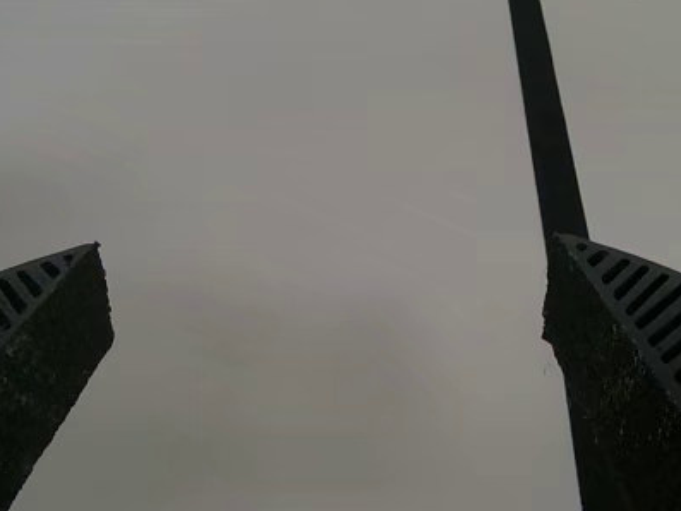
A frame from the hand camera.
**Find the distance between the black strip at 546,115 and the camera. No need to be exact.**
I'd say 17 inches.

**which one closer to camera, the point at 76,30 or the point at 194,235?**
The point at 194,235 is the nearer one.

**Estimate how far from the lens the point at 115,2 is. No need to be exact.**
About 21 inches.

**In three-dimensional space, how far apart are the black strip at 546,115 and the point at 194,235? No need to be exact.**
Somewhere around 9 inches.

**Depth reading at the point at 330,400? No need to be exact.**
Approximately 12 inches.

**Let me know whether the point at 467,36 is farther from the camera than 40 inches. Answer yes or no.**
No.

